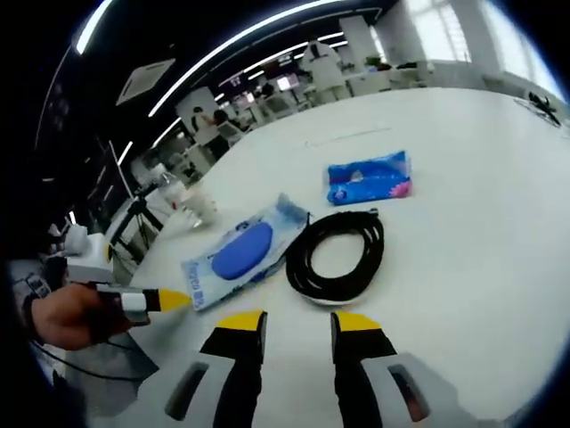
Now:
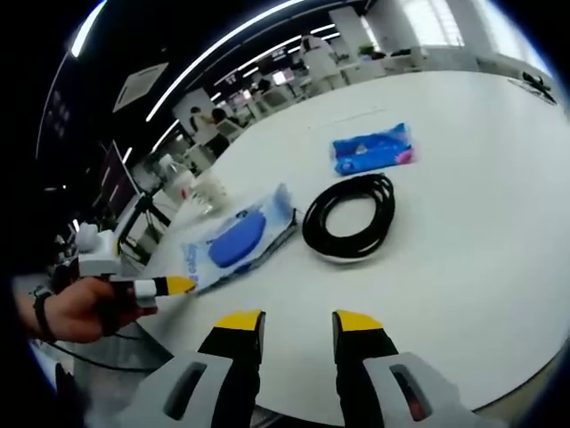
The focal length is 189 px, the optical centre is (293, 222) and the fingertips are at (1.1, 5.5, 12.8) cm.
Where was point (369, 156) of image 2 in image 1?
[364, 185]
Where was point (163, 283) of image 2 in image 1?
[155, 296]
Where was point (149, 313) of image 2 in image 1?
[141, 325]
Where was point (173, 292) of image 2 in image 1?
[165, 309]
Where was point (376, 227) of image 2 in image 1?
[362, 271]
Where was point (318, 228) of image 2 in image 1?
[303, 266]
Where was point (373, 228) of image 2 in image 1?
[359, 271]
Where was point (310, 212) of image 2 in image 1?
[293, 248]
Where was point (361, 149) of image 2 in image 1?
[356, 176]
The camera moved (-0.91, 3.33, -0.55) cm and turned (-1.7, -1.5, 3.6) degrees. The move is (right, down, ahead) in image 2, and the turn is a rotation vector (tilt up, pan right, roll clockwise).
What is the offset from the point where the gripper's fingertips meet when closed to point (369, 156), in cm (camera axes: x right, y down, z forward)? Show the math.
Same point in image 1: (364, 185)
Lens distortion: too large to triangulate
Estimated depth ≈ 26.3 cm
Right of the camera ≈ 11.8 cm
Down from the camera ≈ -10.3 cm
Offset = (right, down, depth) − fingertips = (11.8, -10.3, 26.3) − (1.1, 5.5, 12.8) = (10.7, -15.8, 13.5) cm
Between the fingers? no
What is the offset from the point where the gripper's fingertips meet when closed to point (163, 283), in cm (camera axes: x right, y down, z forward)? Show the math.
Same point in image 1: (155, 296)
Lens distortion: too large to triangulate
Estimated depth ≈ 19.8 cm
Right of the camera ≈ -17.2 cm
Down from the camera ≈ 8.0 cm
Offset = (right, down, depth) − fingertips = (-17.2, 8.0, 19.8) − (1.1, 5.5, 12.8) = (-18.3, 2.5, 7.0) cm
Between the fingers? no
